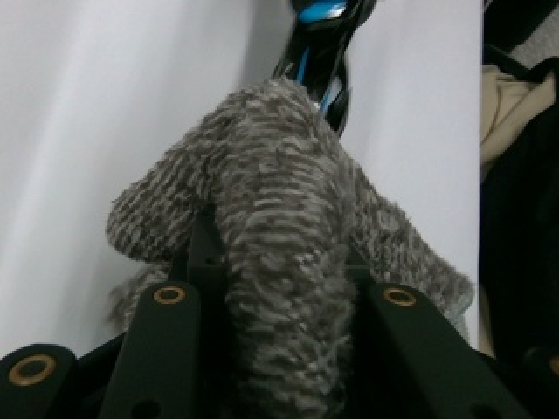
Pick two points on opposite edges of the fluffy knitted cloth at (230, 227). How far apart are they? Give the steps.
Physical span ~ 6.2 cm
Opposite edges: (165, 152), (345, 361)
Span in pixels = sqrt((345 - 165)**2 + (361 - 152)**2) = 276 px
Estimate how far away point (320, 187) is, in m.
0.08
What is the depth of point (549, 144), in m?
0.28
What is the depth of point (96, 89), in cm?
20.2
